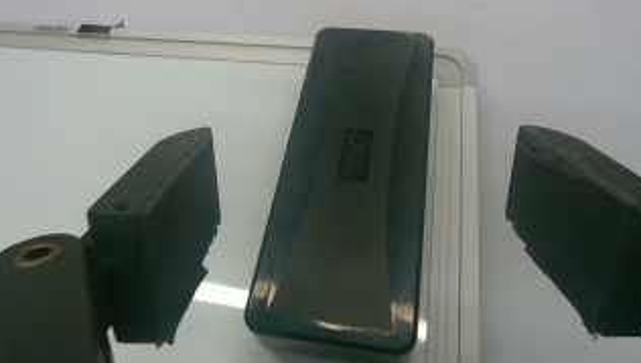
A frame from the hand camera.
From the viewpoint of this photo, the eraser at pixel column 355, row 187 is 15cm away.
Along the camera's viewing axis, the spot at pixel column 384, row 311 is 13cm out.
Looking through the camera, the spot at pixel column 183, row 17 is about 26cm away.
